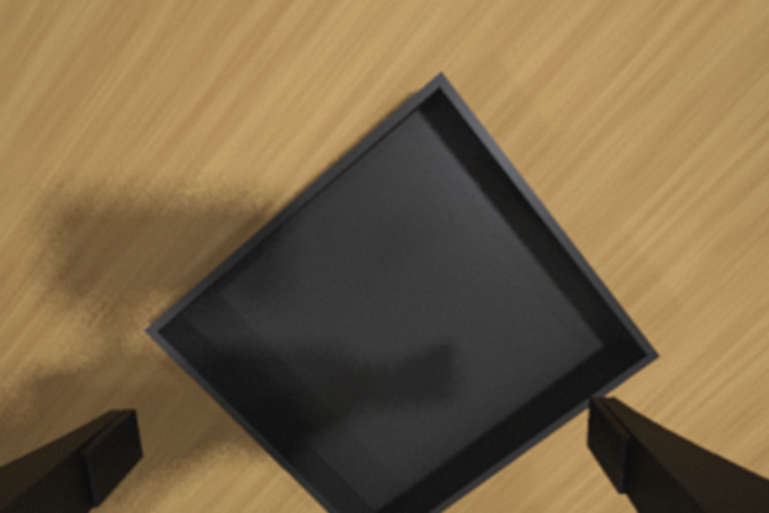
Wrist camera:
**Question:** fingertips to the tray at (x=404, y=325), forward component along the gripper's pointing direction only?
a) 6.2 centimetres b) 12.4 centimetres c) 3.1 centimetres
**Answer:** a) 6.2 centimetres

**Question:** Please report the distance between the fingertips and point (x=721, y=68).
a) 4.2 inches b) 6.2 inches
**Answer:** b) 6.2 inches

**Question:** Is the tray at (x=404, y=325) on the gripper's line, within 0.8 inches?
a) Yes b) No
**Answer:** a) Yes

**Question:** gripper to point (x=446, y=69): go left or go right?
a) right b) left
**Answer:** a) right

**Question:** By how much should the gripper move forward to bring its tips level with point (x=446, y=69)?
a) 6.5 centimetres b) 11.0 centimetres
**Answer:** a) 6.5 centimetres

